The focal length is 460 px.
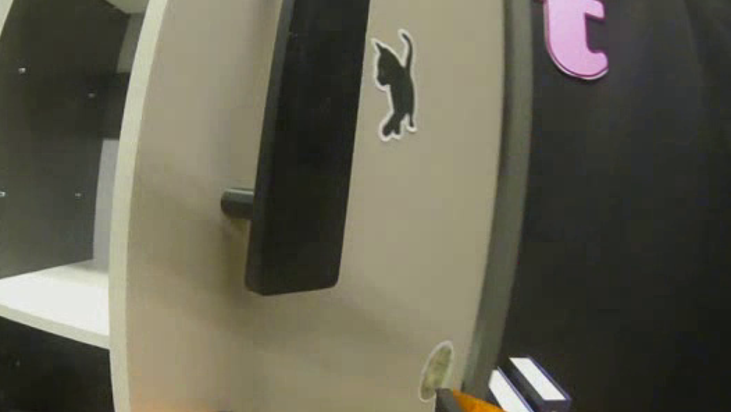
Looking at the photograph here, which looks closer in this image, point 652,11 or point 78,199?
point 78,199

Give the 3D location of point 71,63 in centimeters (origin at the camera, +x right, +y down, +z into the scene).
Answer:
(-39.2, -22.6, 47.8)

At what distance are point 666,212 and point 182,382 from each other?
99.1 centimetres

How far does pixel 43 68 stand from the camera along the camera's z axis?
16.52 inches

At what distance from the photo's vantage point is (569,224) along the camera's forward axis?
32.08 inches

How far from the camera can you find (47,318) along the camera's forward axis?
1.062 feet

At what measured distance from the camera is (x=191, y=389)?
0.128 m

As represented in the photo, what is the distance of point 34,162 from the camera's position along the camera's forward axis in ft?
1.442

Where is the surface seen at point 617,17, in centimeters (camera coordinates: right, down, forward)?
(59.1, -49.0, 82.0)

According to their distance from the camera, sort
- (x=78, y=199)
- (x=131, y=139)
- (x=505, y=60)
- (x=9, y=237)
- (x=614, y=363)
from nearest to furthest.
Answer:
(x=131, y=139), (x=505, y=60), (x=9, y=237), (x=78, y=199), (x=614, y=363)

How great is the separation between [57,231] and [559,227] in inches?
34.07

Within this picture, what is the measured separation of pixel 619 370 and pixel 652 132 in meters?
0.587

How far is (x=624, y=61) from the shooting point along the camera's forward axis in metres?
0.818

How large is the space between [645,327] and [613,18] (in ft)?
2.549

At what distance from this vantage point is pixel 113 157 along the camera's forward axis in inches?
24.35

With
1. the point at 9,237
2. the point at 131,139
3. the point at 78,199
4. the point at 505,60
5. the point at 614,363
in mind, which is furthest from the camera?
the point at 614,363

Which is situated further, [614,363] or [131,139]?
[614,363]

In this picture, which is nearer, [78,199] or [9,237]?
[9,237]

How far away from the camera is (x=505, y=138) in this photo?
31.6 centimetres

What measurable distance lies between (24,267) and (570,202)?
3.034 feet

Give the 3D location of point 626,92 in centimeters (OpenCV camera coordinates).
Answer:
(56.9, -27.8, 81.7)

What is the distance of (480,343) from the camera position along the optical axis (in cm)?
31.5

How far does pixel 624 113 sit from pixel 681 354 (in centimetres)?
62.8
